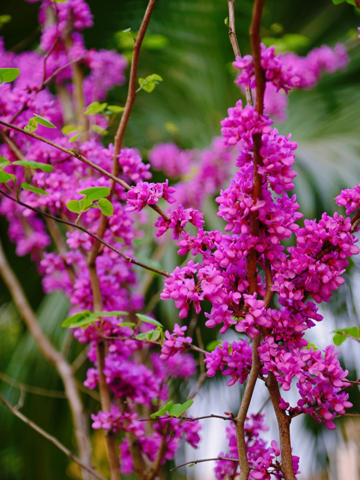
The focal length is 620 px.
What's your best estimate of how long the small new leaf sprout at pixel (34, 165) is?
1.2 inches.

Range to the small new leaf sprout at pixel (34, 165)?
18.0 inches.

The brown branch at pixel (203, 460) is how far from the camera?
16.4 inches.

